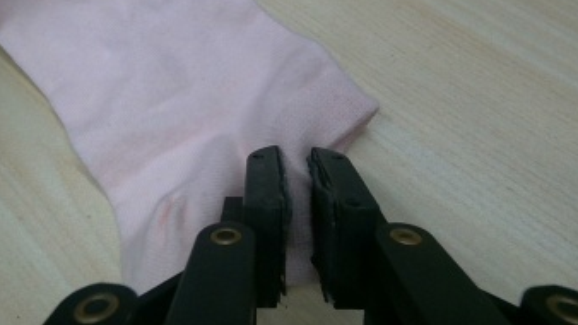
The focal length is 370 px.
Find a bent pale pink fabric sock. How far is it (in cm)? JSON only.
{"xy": [182, 82], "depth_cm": 10.9}
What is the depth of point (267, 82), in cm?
10.3
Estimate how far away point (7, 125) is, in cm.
13.2
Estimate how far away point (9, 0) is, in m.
0.13
